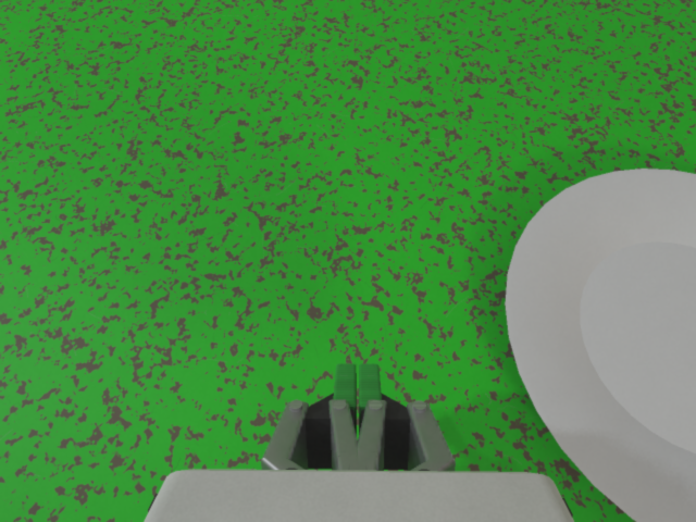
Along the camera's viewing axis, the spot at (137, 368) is 21 cm out.
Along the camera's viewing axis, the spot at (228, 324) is 22 cm out.
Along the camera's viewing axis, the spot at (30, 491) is 19 cm out.
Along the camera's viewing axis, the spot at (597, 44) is 32 cm out.
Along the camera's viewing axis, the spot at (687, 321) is 22 cm out.
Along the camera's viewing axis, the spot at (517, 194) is 26 cm out.
